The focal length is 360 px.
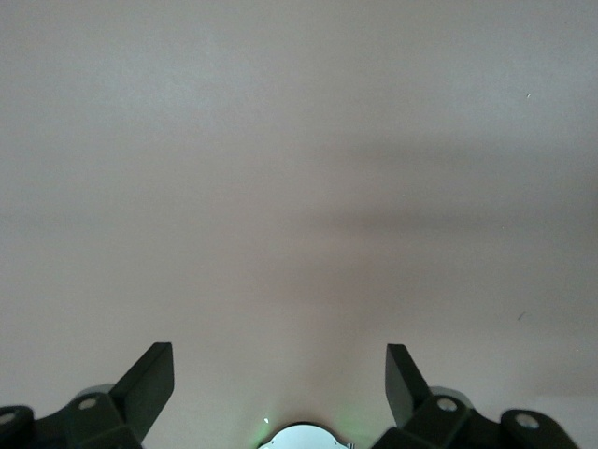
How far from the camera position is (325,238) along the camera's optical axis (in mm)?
604

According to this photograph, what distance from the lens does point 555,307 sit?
2.122 feet

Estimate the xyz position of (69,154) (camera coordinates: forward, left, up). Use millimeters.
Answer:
(562, 364, 115)

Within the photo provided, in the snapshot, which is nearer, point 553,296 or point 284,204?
point 284,204

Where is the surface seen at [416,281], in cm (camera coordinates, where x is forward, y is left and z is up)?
(62.9, -19.9, -9.1)

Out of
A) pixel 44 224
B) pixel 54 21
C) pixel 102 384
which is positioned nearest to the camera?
pixel 54 21

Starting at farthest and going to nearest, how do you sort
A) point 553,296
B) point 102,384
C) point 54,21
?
point 102,384
point 553,296
point 54,21

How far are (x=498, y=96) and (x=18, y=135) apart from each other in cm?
73.4

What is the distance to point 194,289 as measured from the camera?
0.63 m

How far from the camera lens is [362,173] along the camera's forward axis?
571mm

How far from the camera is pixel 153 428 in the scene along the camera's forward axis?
2.377 feet

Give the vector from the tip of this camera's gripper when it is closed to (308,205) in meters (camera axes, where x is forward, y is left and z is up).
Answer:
(0.422, -0.021, 0.100)

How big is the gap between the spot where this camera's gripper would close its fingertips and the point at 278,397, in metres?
0.60

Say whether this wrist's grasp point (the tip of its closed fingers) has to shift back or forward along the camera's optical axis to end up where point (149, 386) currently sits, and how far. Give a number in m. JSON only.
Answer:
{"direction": "back", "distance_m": 0.035}

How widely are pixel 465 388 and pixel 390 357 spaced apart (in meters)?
0.68

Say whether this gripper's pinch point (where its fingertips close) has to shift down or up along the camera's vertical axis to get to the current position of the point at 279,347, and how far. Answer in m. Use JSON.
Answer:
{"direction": "down", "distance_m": 0.157}

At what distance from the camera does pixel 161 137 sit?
1.820ft

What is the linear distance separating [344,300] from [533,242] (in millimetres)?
336

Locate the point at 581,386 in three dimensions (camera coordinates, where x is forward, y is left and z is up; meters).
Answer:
(0.699, -0.544, -0.307)

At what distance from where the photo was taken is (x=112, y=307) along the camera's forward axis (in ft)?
2.10

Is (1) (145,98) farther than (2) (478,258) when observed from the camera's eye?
No

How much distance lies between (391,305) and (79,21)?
2.138ft

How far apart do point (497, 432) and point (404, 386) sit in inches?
1.16

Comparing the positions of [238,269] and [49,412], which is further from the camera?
[49,412]

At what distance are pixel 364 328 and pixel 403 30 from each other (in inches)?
19.18

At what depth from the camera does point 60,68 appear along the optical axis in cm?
52.5

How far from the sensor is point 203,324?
0.65 m
